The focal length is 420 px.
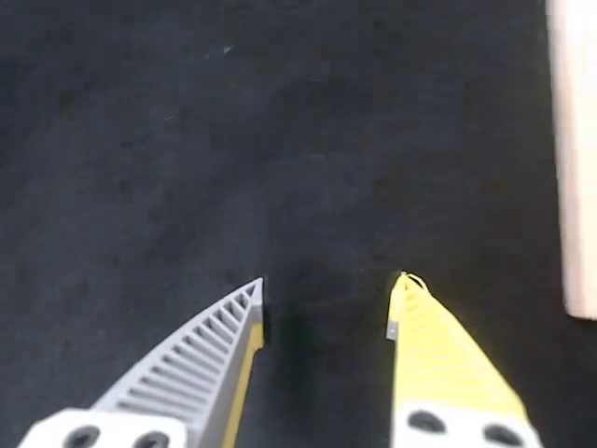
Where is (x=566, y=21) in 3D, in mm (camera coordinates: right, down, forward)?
(89, -63, 136)

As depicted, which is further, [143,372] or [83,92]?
[83,92]

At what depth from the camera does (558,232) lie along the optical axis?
5.17 inches

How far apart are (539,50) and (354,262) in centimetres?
9.2

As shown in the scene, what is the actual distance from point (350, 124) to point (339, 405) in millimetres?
89

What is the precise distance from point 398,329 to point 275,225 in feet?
0.170

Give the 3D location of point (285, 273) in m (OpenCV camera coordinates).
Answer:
(-0.001, 0.017, 0.135)

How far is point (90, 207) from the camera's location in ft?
0.468

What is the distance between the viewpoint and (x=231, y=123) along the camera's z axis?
14.3cm

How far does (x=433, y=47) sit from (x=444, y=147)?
3.4 cm

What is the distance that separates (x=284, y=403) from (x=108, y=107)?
0.374ft

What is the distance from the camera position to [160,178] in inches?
5.60

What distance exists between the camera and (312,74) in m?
0.143

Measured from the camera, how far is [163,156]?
5.64 inches

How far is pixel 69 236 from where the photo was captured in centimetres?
14.2

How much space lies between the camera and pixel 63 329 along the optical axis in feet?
0.454

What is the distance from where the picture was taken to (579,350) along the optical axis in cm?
12.7

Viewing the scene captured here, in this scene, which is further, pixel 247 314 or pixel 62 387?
pixel 62 387

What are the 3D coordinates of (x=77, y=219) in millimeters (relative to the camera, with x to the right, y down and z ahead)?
(-70, 0, 143)

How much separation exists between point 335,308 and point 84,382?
0.273 feet

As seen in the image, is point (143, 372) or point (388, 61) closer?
point (143, 372)
